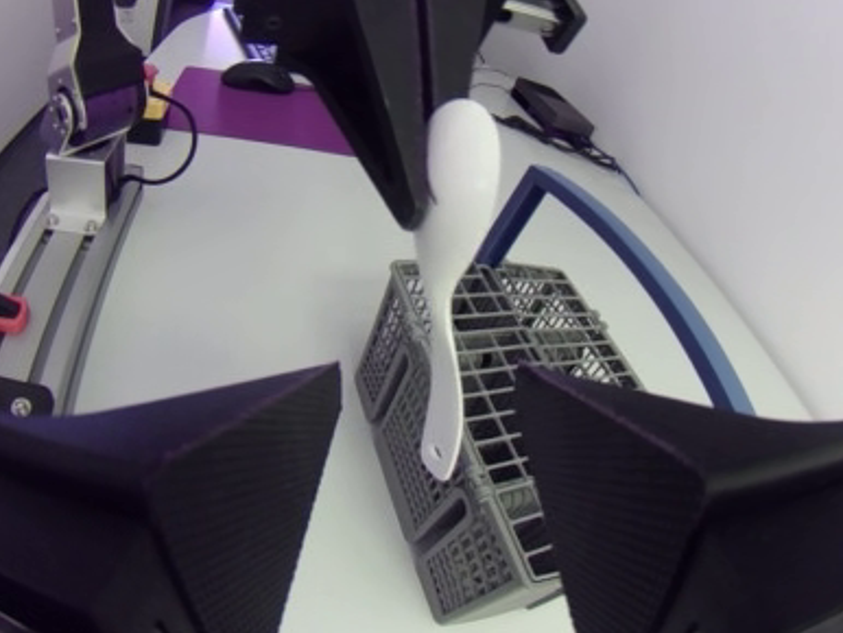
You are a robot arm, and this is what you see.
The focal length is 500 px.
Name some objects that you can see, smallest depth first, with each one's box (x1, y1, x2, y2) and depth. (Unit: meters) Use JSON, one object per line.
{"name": "blue frame", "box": [476, 166, 753, 415], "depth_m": 0.187}
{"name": "purple mat", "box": [166, 68, 354, 155], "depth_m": 0.718}
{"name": "black computer mouse", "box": [223, 61, 295, 94], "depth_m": 0.743}
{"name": "black power adapter", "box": [511, 79, 594, 151], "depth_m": 1.063}

